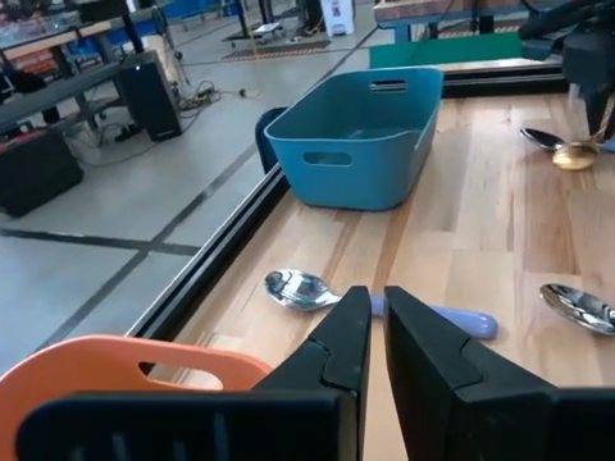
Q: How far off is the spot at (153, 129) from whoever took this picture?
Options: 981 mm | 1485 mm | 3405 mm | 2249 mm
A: 3405 mm
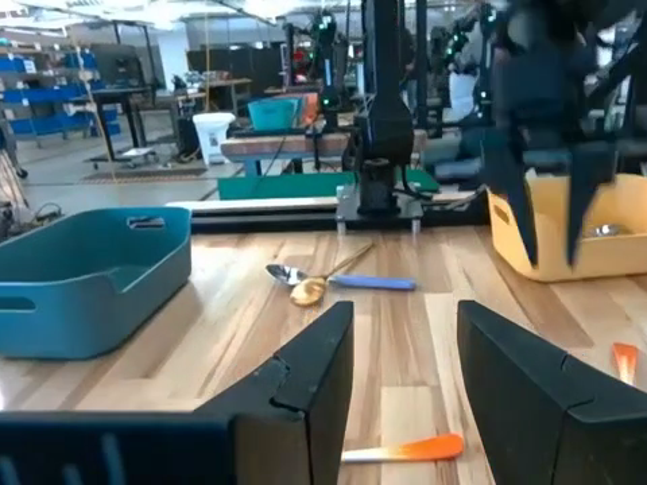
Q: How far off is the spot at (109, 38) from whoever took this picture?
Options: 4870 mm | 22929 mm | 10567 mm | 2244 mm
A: 4870 mm
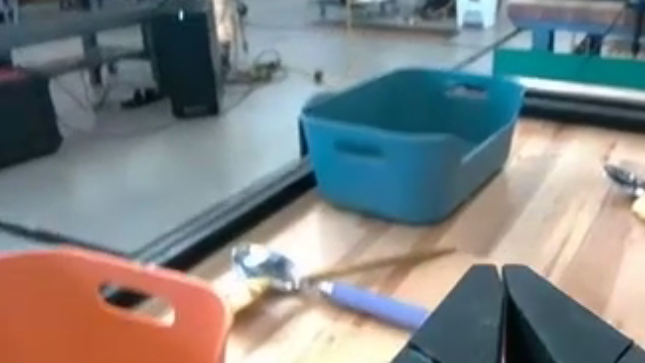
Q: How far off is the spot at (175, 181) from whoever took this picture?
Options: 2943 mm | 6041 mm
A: 2943 mm
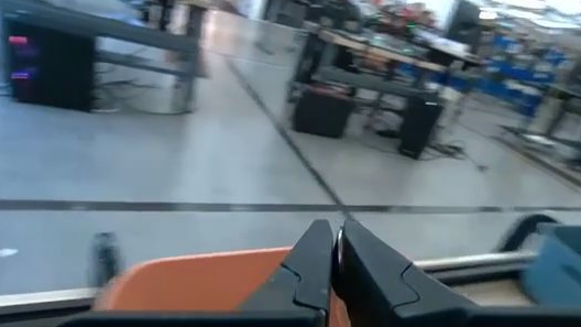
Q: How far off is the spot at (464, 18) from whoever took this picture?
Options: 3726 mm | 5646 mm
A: 3726 mm
